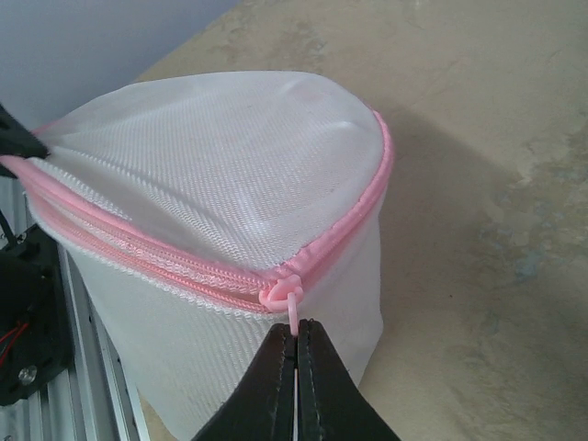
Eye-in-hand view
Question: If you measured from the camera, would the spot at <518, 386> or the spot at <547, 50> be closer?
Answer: spot at <518, 386>

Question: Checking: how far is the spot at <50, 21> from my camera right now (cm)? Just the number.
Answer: 47.7

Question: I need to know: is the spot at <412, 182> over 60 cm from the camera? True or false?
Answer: false

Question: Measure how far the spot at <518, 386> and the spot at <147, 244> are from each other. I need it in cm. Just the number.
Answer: 20.4

